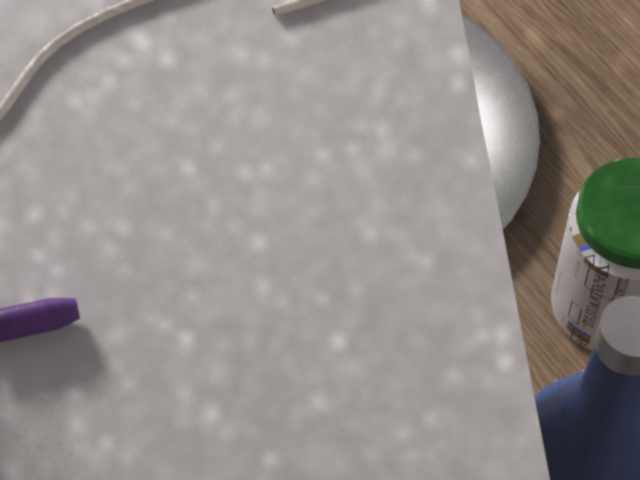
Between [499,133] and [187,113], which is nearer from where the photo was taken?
[187,113]

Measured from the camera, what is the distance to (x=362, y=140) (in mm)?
479

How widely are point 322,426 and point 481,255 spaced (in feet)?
0.24

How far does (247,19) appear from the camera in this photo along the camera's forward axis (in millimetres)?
506

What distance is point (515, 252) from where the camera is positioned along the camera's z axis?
1.03m

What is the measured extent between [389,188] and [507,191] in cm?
58.1

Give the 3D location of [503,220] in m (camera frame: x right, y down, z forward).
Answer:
(0.123, -0.013, 1.023)

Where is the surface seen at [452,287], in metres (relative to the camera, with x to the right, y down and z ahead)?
(0.039, 0.014, 0.449)

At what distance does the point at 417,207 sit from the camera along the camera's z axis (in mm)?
465

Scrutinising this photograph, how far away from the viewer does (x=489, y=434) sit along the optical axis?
42.4 cm

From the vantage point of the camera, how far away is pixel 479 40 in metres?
1.11

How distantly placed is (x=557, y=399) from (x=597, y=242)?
19.1cm

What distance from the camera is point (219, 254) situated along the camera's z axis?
0.46m

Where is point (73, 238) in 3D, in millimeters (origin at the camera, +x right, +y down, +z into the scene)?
(-74, 0, 460)

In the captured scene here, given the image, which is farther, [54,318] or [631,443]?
[631,443]

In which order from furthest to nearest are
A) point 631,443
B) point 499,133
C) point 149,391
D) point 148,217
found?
point 499,133, point 631,443, point 148,217, point 149,391

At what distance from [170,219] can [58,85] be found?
6.5 centimetres

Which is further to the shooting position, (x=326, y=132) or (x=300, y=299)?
(x=326, y=132)

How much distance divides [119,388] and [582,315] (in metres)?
0.57

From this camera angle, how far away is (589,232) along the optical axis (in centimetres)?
90.3

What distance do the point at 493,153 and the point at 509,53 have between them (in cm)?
10.2

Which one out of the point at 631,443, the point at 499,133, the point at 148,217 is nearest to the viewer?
the point at 148,217

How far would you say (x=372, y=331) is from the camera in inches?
17.39
